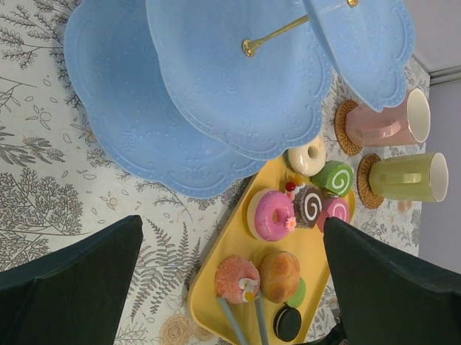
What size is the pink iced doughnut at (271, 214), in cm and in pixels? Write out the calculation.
Actual size ≈ 6.5 cm
Edges: (271, 189), (271, 241)
Apparent size = 241 - 189 = 52 px
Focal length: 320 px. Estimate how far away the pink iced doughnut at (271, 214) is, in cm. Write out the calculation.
Depth = focal length · actual size / apparent size = 320 · 6.5 / 52 = 40.0 cm
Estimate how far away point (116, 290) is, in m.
0.118
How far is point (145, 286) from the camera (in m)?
0.324
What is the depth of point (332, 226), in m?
0.136
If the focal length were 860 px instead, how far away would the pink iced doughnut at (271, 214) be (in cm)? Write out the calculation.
Depth = focal length · actual size / apparent size = 860 · 6.5 / 52 = 107.5 cm
